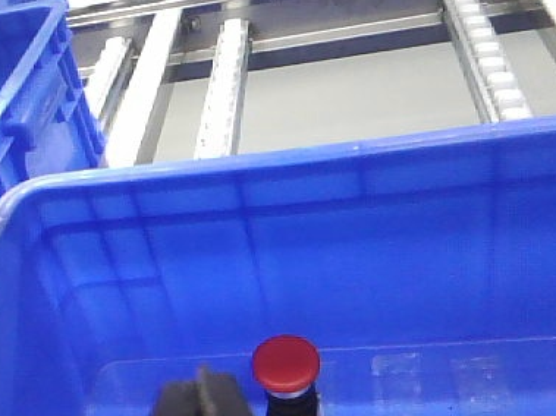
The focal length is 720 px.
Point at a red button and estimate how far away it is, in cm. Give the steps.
Location: (285, 361)
Opposite edges: (253, 364), (319, 364)
Apparent span = 319 - 253 = 66 px
Real span ≈ 3.6 cm
Depth = focal length × real span / apparent span = 720 × 3.6 / 66 = 39.3 cm
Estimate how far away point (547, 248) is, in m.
0.420
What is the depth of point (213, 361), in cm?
51.0
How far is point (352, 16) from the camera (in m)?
1.027
